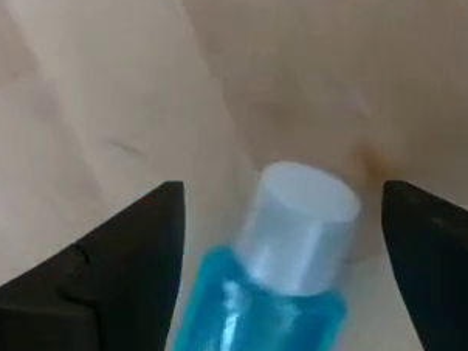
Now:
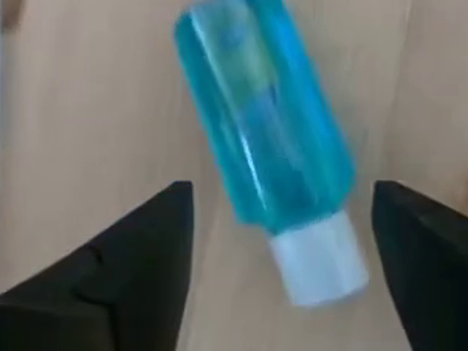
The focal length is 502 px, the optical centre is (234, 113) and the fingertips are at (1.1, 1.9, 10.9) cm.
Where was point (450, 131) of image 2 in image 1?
[308, 118]
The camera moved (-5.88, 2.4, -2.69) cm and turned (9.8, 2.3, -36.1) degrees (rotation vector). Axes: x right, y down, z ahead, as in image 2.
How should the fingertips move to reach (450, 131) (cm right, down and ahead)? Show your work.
Match in image 1: (308, 118)
Lens distortion: small
With the camera's turn undone = (308, 118) rotated by (-9.8, -2.3, 36.1) degrees = (246, 237)
Disparity in x = 246 − 450 = -204 px
Pixels from centre = 246 − 234 = 12 px
Depth = (focal length × move right − pixels from centre × move ahead) ÷ disparity = (502 × (-5.88) − 12 × (-2.69)) ÷ (-204) = (-2951.76 − (-32.28)) ÷ (-204) = -2919.48 ÷ (-204) = 14.3 cm
Right of the camera = (x − centre x) × depth ÷ focal length = (450 − 234) × 14.3 ÷ 502 = 6.2 cm
Down from the camera = (y − centre y) × depth ÷ focal length = (131 − 113) × 14.3 ÷ 502 = 0.5 cm
From the fingertips = (right, down, depth) − fingertips = (6.2, 0.5, 14.3) − (1.1, 1.9, 10.9) = (5.1, -1.4, 3.4) cm
Between the fingers? no
